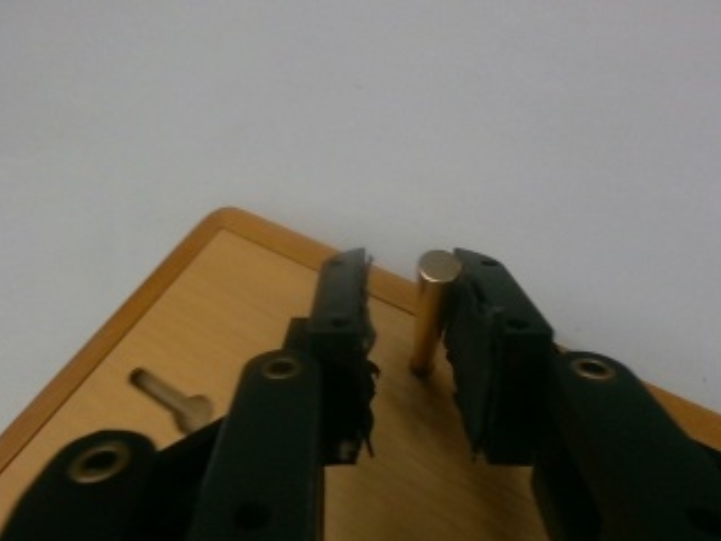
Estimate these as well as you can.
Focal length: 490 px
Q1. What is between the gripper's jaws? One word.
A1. Pin

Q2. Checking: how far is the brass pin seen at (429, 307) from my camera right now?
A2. That's 83 mm.

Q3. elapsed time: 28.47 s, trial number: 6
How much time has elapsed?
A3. The elapsed time is 28.47 s.

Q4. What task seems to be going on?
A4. A gripper seems to be picking up or placing a small metal peg on a wooden board.

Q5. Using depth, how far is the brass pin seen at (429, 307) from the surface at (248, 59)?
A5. Around 213 mm, point to point.

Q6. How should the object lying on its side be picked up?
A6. Grip across its narrow shaft.

